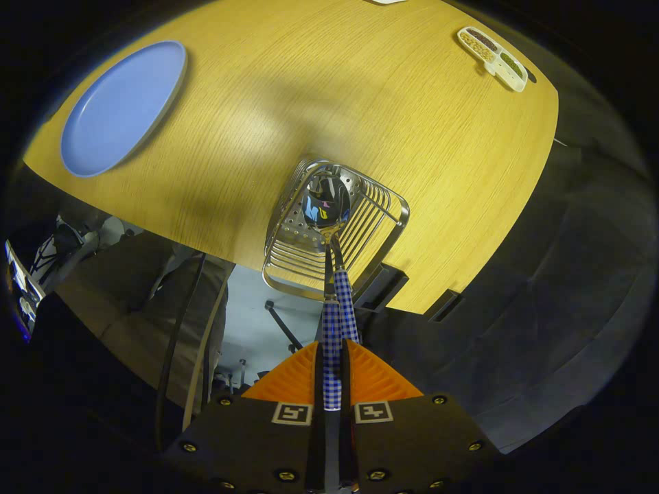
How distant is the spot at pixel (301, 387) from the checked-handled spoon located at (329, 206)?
140 millimetres
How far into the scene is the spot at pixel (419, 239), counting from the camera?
275 millimetres
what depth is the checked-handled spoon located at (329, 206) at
170 millimetres
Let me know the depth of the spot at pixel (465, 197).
251 millimetres
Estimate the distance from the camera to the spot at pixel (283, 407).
61 millimetres
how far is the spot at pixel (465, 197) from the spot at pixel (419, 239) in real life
93 millimetres
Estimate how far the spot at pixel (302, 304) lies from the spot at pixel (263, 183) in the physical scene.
1082 millimetres
